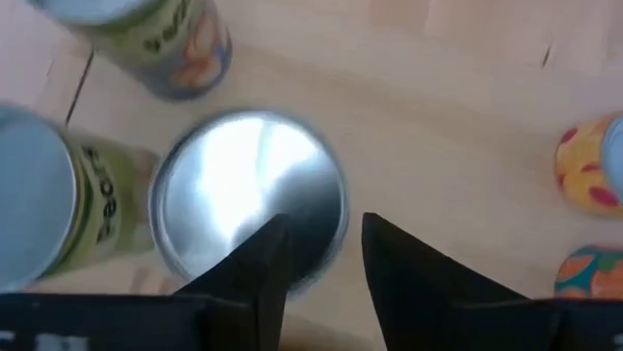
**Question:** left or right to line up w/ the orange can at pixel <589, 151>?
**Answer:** right

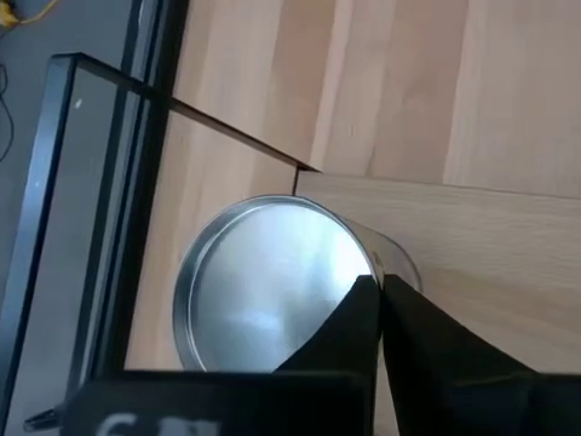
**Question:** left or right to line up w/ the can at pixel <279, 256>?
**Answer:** left

